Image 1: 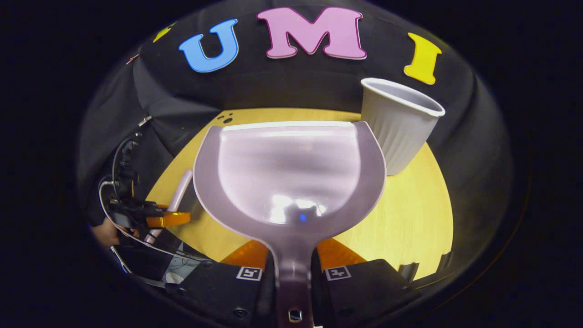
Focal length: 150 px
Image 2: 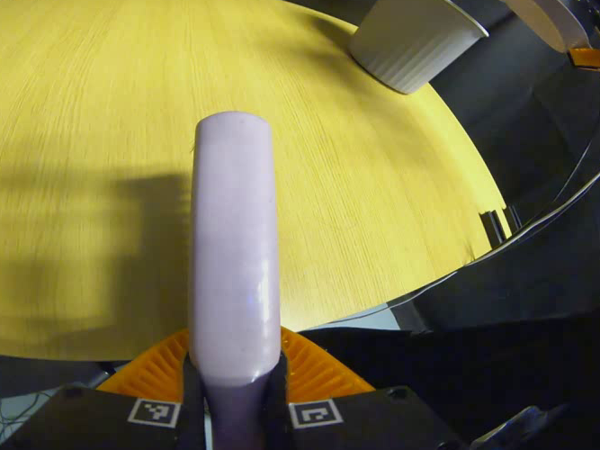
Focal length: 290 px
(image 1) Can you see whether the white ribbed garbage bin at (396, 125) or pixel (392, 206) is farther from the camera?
Pixel (392, 206)
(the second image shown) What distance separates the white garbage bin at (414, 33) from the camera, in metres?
Around 0.338 m
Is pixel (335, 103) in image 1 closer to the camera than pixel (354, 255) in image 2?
No
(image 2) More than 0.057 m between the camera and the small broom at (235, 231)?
Yes
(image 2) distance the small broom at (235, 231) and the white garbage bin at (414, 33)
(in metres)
Around 0.468 m
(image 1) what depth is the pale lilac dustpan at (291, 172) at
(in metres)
Around 0.166 m
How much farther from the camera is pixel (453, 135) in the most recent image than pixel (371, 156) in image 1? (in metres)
0.390 m
